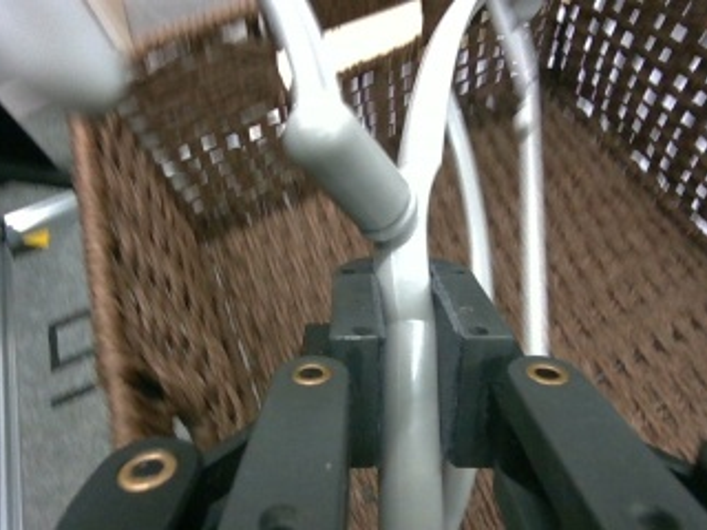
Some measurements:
Operator: Which object has the greater depth, the basket floor seen at [166, 274] or the surface at [681, 162]? Reply in plain English.
Robot: In terms of distance to the camera, between the basket floor seen at [166, 274] and the surface at [681, 162] the larger belongs to the surface at [681, 162].
Operator: Looking at this photo, what's the depth of the surface at [632, 221]? [mm] Reply in plain English.
Robot: The estimated depth of the surface at [632, 221] from the camera is 258 mm.
Operator: Guess how far the surface at [504, 82] is from the lens. [mm] Reply in plain English.
Robot: The range from the camera to the surface at [504, 82] is 300 mm.
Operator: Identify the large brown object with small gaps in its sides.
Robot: a wicker basket
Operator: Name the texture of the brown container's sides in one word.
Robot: woven
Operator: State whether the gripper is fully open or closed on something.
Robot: closed on something
